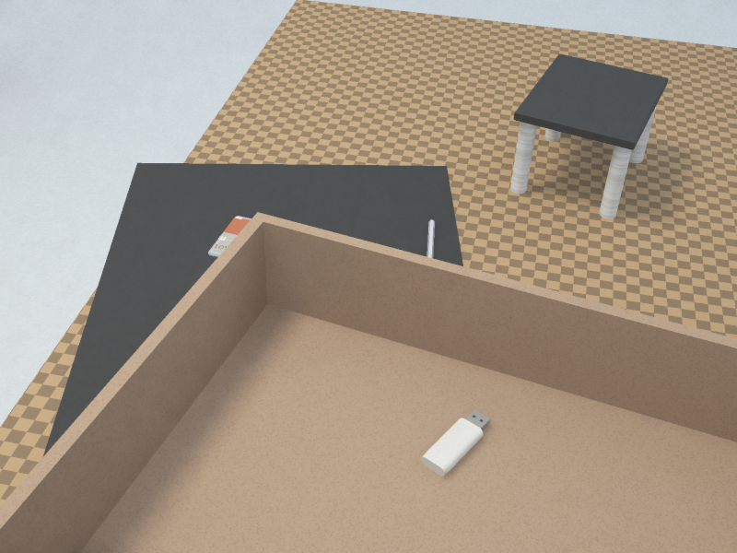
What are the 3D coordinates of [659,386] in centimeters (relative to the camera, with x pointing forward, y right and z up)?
(55.9, 17.8, -6.7)

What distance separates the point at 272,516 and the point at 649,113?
0.443 m

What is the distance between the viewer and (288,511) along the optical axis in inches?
20.23

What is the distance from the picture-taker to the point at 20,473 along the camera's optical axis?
1.759ft

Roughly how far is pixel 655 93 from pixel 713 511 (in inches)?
14.70

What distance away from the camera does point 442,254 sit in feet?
2.312

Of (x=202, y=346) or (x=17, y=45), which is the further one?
(x=17, y=45)

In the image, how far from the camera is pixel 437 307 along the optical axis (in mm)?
590

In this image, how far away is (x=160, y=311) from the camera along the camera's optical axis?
0.646 meters

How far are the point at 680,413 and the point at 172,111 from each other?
1.710 meters

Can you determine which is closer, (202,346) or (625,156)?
(202,346)

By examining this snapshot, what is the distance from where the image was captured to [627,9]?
8.541 feet

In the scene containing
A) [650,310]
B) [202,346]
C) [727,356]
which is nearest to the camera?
[727,356]

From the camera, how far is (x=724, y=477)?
540 mm

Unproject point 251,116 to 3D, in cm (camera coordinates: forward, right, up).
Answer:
(86.7, -11.0, 15.1)

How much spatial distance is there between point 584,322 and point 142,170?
417 mm

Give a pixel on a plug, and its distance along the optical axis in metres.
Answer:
[455, 442], 0.546 metres

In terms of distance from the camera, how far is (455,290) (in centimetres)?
57.6
